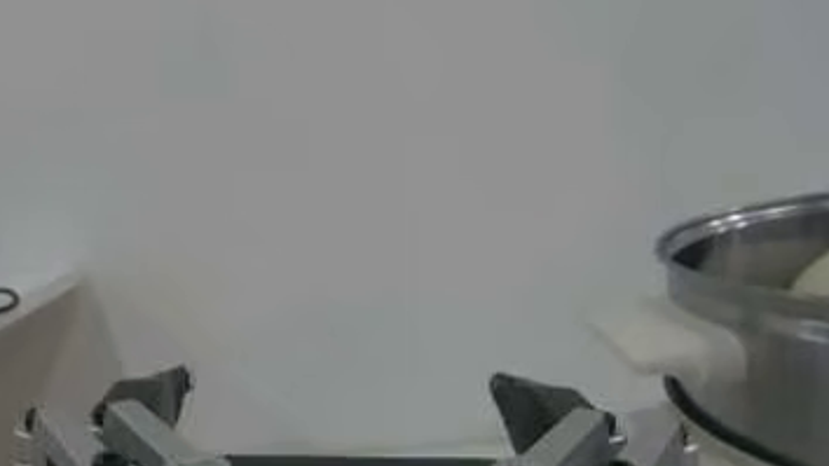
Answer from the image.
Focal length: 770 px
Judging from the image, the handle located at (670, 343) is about 7.0 centimeters long.
